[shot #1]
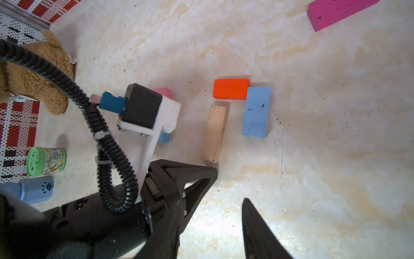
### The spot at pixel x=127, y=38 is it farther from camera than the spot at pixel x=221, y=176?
Yep

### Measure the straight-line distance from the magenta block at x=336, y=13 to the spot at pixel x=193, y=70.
~19.2 centimeters

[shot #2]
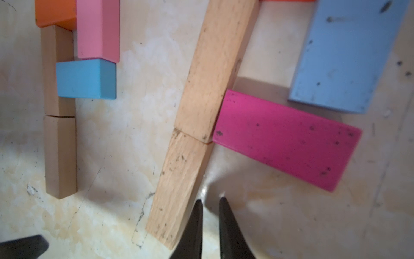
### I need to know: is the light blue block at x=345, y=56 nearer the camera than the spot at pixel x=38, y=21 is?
Yep

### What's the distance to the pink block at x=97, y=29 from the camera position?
~10.7 centimeters

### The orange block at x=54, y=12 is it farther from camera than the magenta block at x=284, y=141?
Yep

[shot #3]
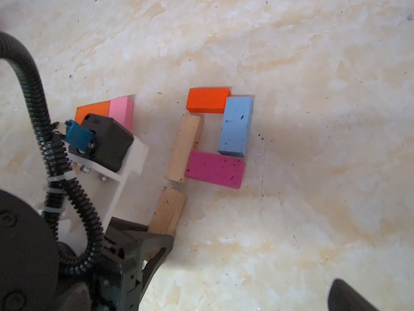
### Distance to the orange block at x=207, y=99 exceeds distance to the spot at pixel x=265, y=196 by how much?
~4.1 centimeters

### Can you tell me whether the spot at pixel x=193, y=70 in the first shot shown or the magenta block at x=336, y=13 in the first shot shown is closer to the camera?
The magenta block at x=336, y=13 in the first shot shown

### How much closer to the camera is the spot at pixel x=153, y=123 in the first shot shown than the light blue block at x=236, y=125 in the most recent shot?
13.8 centimeters

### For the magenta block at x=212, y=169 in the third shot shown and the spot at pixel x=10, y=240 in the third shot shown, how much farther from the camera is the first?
~17.7 centimeters

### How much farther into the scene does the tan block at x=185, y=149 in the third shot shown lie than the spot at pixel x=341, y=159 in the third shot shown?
~4.5 centimeters

